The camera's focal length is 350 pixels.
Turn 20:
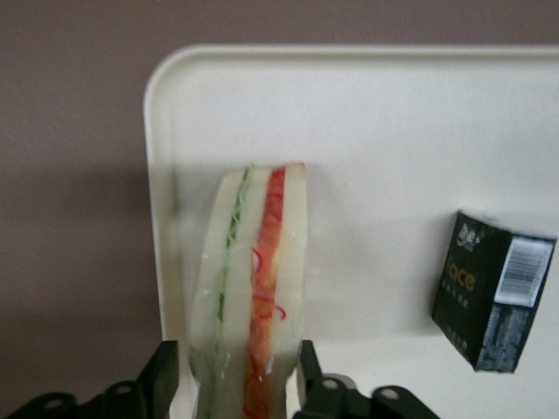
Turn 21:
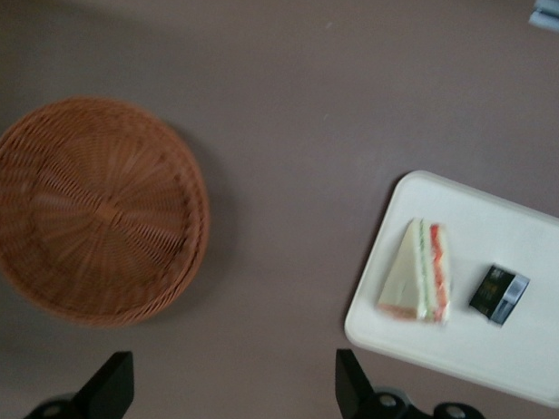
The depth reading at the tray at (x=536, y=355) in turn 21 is 52.1 centimeters.
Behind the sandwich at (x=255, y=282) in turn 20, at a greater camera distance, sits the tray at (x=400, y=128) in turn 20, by 6.4 centimeters.
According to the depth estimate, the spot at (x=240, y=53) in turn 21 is 47.9 centimeters from the camera.
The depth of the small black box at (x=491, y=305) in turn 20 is 17.5 centimeters.
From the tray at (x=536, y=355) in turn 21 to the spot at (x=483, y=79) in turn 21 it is 41.8 centimeters.
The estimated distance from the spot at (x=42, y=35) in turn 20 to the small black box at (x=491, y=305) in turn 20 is 28.1 centimeters.
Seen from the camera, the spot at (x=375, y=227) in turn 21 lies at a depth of 50.4 centimeters.
